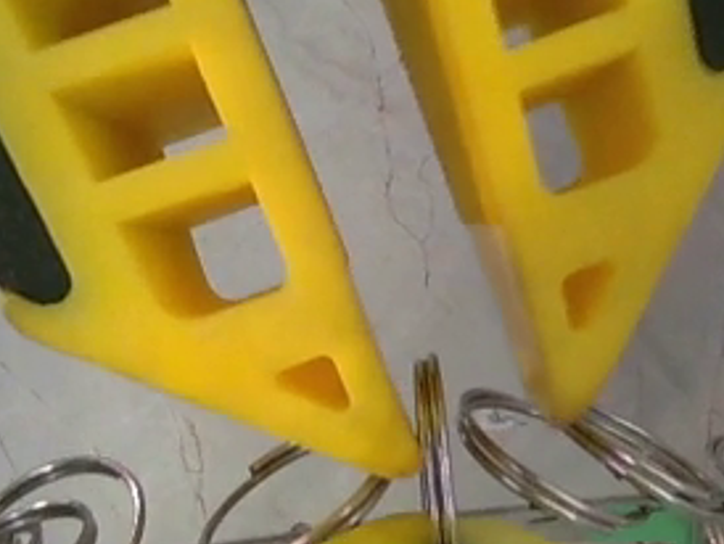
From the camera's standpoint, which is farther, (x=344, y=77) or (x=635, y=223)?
(x=344, y=77)

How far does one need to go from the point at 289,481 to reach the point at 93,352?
0.165 m

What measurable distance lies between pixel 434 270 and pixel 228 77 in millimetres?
187

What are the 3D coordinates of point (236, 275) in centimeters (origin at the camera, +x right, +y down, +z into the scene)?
(-3.1, 0.1, 26.0)

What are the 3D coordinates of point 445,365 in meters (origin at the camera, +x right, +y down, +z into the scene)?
(0.020, 0.022, 0.254)

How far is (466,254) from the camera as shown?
26.4 centimetres

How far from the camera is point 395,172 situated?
27.2 centimetres

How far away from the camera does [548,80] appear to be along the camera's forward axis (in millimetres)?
82

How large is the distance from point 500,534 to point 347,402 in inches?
0.66

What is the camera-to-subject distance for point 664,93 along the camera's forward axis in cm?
8.3

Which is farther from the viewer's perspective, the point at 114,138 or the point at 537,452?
the point at 537,452

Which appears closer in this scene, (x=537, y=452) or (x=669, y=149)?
(x=669, y=149)

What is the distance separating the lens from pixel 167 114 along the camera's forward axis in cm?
8.8

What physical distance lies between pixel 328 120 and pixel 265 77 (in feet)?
0.658

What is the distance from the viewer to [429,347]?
25.6 centimetres

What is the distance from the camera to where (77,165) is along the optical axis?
0.079m

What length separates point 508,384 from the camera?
25.2 cm

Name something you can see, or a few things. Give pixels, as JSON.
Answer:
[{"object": "keyring", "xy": [429, 434]}]
